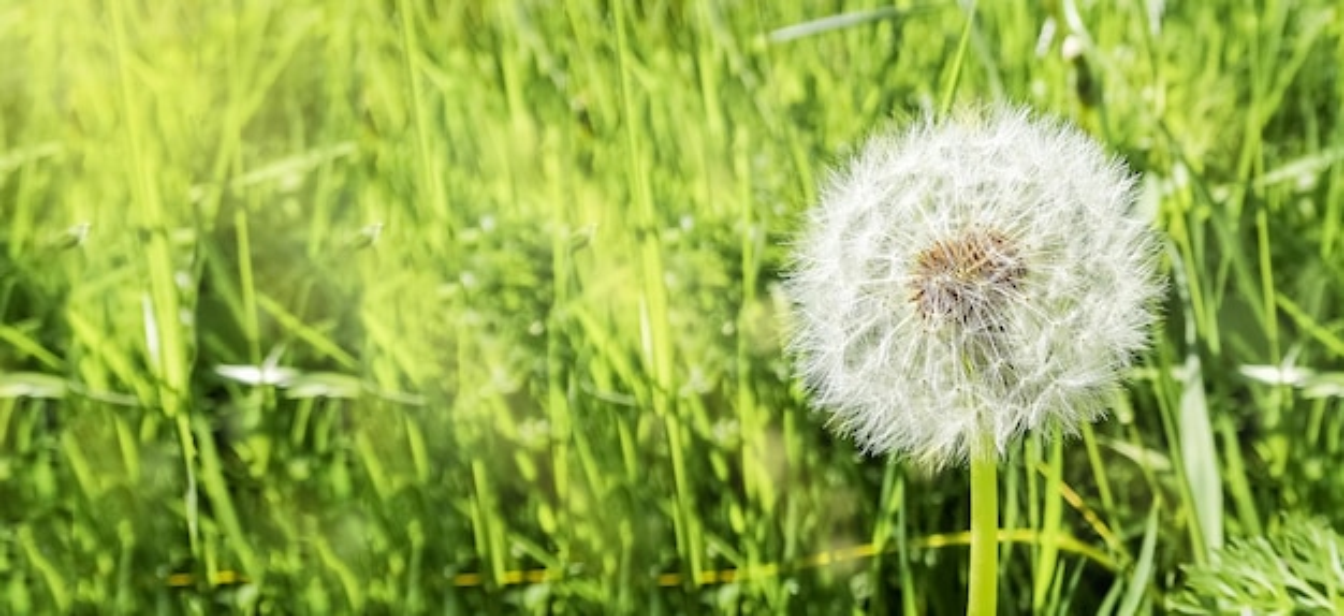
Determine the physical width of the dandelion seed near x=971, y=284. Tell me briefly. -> Somewhere near 45 millimeters.
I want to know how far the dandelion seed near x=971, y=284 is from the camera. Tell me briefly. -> Around 302 millimeters.
